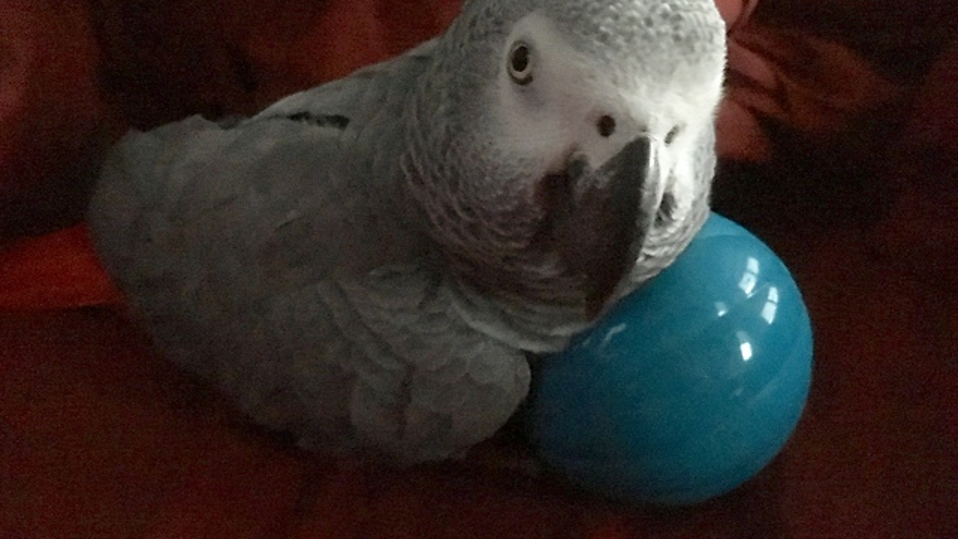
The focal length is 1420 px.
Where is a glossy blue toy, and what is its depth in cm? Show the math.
Position in the image: (680, 379)
Opposite edges: (569, 478), (791, 280)
Size in pixels = sqrt((791 - 569)^2 + (478 - 280)^2) = 297 px
Physical size ≈ 7.0 cm
Distance = focal length * physical size / size in pixels = 1420 * 7.0 / 297 = 33.5 cm
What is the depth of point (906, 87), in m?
0.430
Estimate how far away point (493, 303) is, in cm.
33.0
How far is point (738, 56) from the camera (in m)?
0.418
